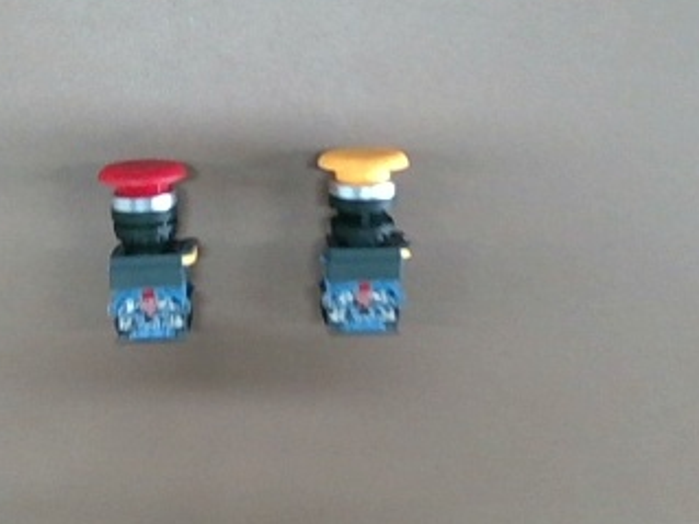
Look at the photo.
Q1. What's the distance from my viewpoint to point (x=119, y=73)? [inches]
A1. It's about 14.6in away.

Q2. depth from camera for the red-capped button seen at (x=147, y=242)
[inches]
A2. I'd estimate 14.3in.

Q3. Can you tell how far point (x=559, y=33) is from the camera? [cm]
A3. 39.2cm.

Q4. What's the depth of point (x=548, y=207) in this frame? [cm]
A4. The depth is 40.9cm.

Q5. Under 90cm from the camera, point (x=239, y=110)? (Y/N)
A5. Y

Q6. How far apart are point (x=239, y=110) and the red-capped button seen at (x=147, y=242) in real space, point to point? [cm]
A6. Looks like 7.3cm.

